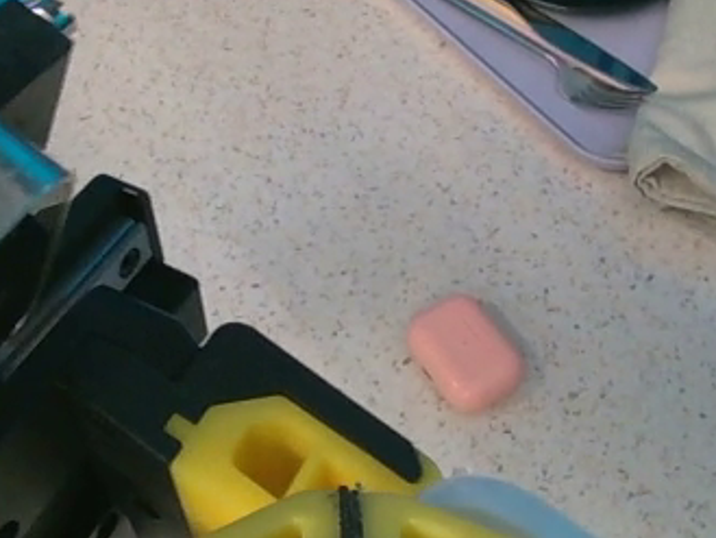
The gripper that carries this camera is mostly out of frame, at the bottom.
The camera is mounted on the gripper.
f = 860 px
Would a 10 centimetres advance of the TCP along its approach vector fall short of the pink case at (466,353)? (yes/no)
Yes.
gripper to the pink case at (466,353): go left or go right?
Right.
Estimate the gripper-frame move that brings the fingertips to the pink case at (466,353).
Right: 6.0 centimetres, down: 17.5 centimetres and forward: 28.3 centimetres.
